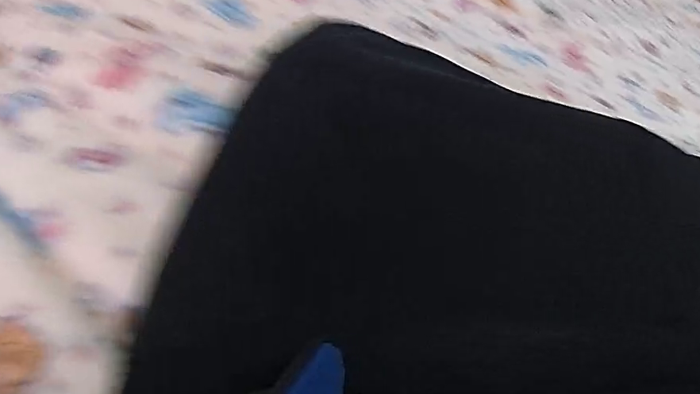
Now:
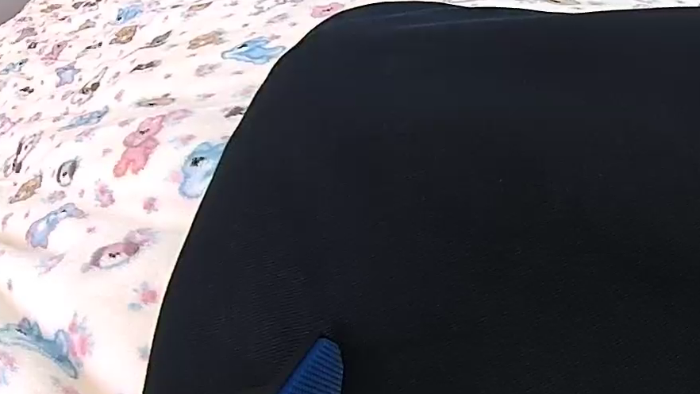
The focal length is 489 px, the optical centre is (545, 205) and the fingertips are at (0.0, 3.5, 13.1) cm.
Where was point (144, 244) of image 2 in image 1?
[122, 159]
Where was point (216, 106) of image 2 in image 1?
[192, 52]
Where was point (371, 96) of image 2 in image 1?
[347, 113]
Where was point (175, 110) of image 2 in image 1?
[155, 40]
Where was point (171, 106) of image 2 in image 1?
[149, 34]
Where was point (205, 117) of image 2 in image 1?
[186, 62]
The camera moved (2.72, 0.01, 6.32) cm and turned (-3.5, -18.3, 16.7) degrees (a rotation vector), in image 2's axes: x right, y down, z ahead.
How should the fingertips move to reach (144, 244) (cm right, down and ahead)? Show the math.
In image 1: (122, 159)
Lens distortion: noticeable, but triangulation still works here
Without the rotation = (122, 159) rotated by (3.5, 18.3, -16.7) degrees = (340, 221)
Disparity in x = 340 - 144 = 196 px
Pixels from centre = 340 - 545 = -205 px
Depth = (focal length * move right - pixels from centre * move ahead) / disparity = (489 * 2.72 - (-205) * 6.32) / 196 = (1330.08 - (-1295.6)) / 196 = 2625.68 / 196 = 13.4 cm
Right of the camera ≈ -14.8 cm
Down from the camera ≈ 1.4 cm
Offset = (right, down, depth) - fingertips = (-14.8, 1.4, 13.4) - (0.0, 3.5, 13.1) = (-14.8, -2.1, 0.3) cm
If I closed now, would that point be between the fingertips? no
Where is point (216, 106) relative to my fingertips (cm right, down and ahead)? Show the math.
In image 1: (192, 52)
Lens distortion: too large to triangulate
Depth ≈ 21.5 cm
Right of the camera ≈ -17.7 cm
Down from the camera ≈ -5.3 cm
Offset = (right, down, depth) - fingertips = (-17.7, -5.3, 21.5) - (0.0, 3.5, 13.1) = (-17.7, -8.8, 8.4) cm
If I closed now, would that point be between the fingertips? no
